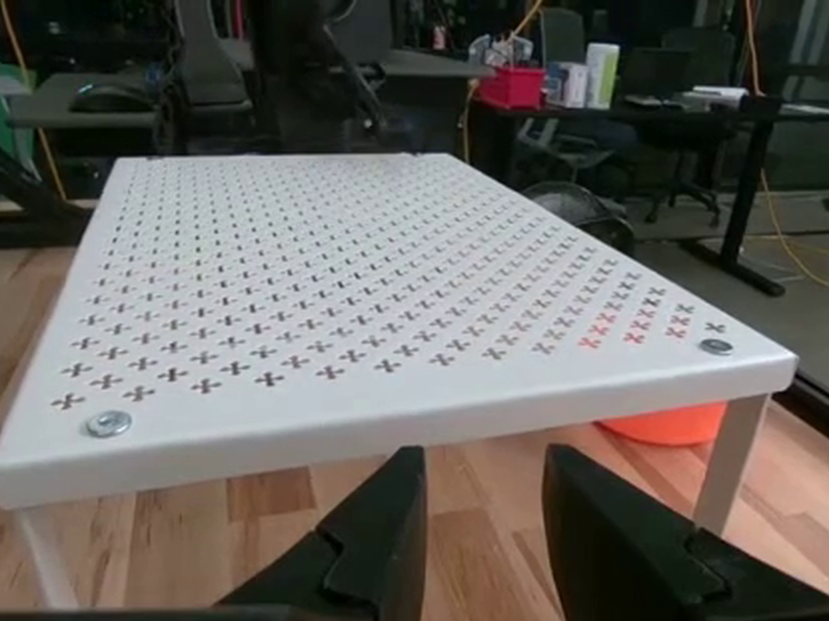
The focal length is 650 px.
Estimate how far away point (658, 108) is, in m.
2.636
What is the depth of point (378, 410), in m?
0.158
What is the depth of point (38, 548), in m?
0.142
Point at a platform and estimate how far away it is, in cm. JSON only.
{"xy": [380, 282], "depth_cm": 23.5}
